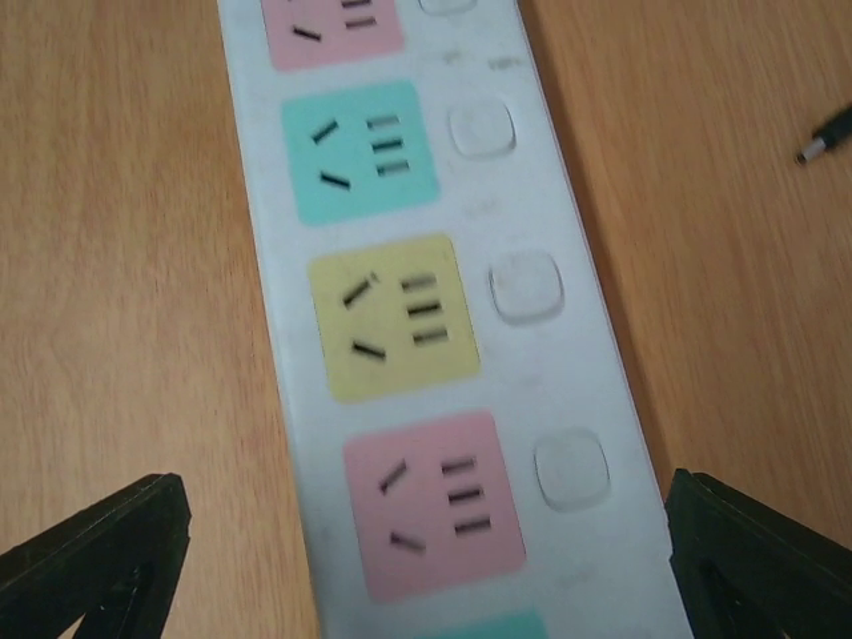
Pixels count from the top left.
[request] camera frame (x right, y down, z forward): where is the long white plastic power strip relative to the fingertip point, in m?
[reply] (0.012, 0.006, 0.015)
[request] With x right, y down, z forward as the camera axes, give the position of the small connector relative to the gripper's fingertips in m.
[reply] (0.123, -0.089, 0.059)
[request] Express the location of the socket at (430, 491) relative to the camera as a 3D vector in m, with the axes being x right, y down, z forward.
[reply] (0.002, 0.037, 0.111)
